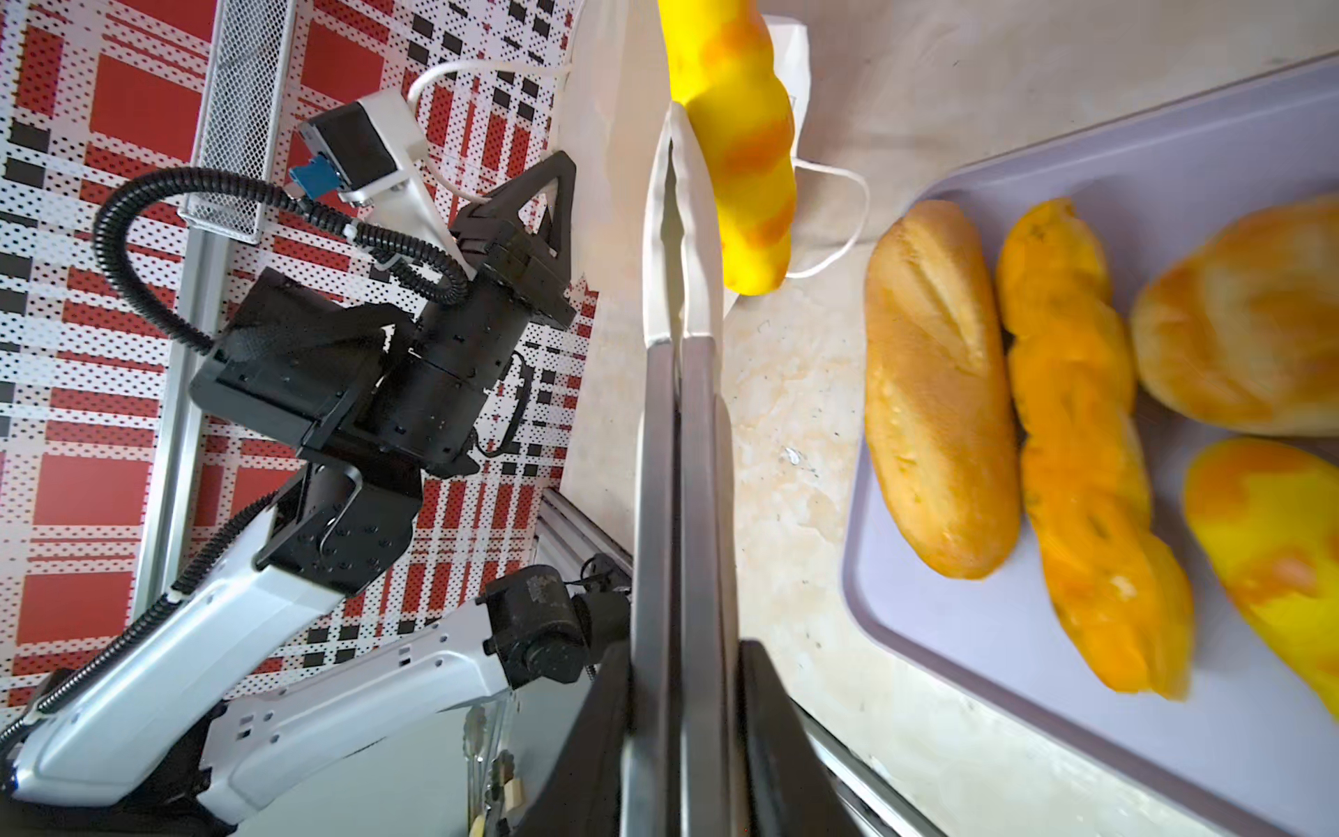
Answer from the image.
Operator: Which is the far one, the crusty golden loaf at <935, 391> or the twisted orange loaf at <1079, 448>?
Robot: The crusty golden loaf.
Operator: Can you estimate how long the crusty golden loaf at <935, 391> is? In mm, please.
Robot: 193 millimeters.
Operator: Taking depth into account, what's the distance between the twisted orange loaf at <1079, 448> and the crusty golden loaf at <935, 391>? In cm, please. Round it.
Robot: 6 centimeters.
